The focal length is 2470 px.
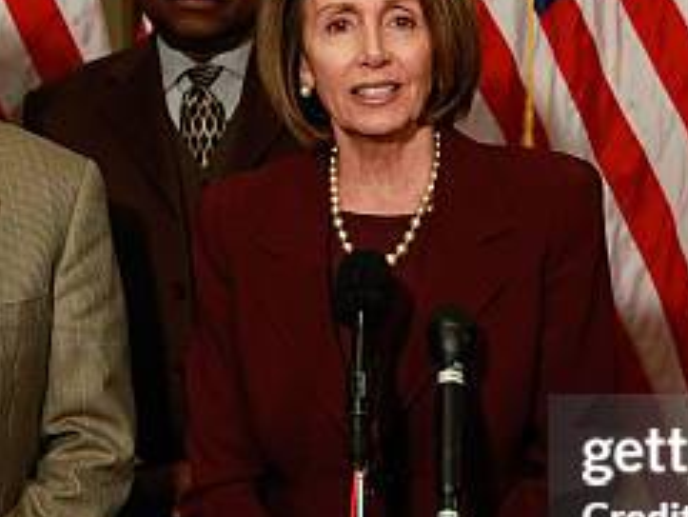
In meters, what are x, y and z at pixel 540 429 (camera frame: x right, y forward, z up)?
(0.25, 3.07, -0.21)

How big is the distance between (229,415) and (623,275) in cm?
128

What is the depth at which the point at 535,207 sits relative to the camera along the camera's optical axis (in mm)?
3061

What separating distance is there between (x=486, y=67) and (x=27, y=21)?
85 cm

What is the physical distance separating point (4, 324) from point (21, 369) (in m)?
0.07

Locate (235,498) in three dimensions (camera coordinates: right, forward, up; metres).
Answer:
(-0.13, 3.06, -0.30)

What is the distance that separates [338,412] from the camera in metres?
3.02

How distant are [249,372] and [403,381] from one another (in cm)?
20

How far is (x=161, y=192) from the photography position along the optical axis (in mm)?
3737

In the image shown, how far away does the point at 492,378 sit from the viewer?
3.02 metres

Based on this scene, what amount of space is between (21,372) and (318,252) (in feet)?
1.29

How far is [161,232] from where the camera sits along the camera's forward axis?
3.72 meters

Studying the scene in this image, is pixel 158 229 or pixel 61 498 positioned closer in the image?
pixel 61 498

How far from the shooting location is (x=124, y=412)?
10.2ft

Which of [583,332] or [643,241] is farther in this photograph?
[643,241]

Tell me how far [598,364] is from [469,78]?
39cm

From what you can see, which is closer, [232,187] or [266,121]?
[232,187]

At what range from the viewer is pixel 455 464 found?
2.36m

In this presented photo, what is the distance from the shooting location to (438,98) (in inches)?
121

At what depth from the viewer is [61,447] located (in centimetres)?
306

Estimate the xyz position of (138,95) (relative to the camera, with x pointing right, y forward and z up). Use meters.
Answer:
(-0.32, 3.81, 0.25)
